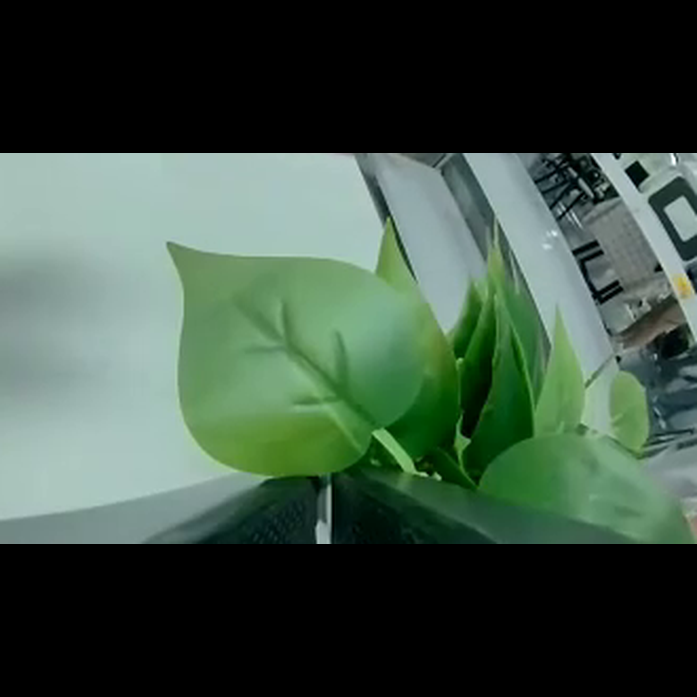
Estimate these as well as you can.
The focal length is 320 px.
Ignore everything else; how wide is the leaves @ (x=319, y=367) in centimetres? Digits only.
7.5
